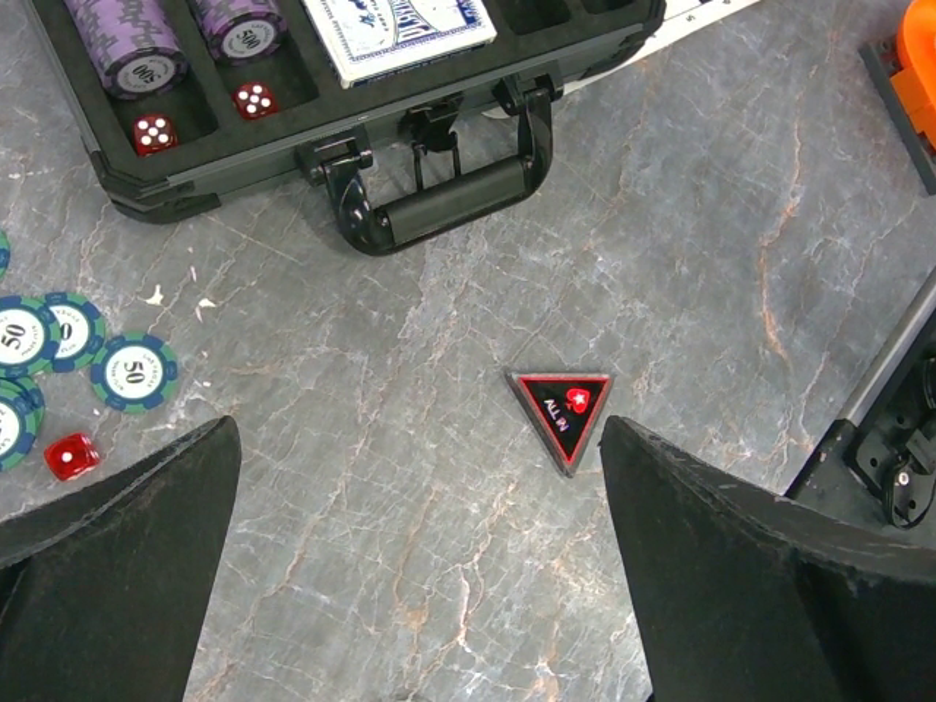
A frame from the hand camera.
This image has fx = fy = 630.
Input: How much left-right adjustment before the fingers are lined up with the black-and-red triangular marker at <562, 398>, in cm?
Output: right 8.1
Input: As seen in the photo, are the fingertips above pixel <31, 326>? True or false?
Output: false
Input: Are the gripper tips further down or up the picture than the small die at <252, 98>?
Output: down
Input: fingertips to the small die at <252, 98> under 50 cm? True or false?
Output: true
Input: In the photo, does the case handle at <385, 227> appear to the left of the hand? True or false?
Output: true
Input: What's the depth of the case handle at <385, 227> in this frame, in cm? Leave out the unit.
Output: 34.0
